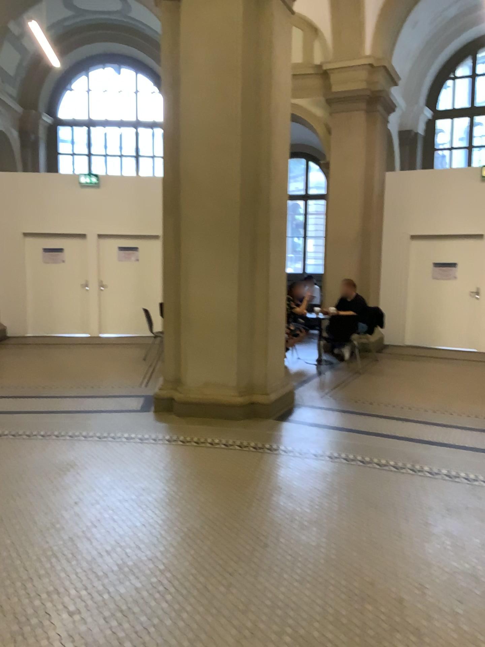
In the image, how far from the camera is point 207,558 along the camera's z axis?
2764mm

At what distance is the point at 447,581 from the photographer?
8.51 feet

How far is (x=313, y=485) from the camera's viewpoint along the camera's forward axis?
3.68 metres

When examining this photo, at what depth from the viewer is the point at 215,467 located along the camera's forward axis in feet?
13.0

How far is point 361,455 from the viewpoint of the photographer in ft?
14.0

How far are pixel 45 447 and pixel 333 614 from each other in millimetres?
2802

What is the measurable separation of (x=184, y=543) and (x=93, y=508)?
0.72 metres

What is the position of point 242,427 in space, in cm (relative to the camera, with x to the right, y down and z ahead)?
(-1, 96, 493)

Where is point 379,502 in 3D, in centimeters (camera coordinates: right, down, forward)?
(86, 115, 343)

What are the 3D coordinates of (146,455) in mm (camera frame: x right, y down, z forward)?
(-749, 1029, 4180)

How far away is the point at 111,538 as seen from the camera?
9.66 ft

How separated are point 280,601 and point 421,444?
8.16ft

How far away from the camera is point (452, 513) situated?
3.31 m

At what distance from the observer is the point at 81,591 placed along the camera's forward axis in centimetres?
247

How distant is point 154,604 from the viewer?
2391 millimetres
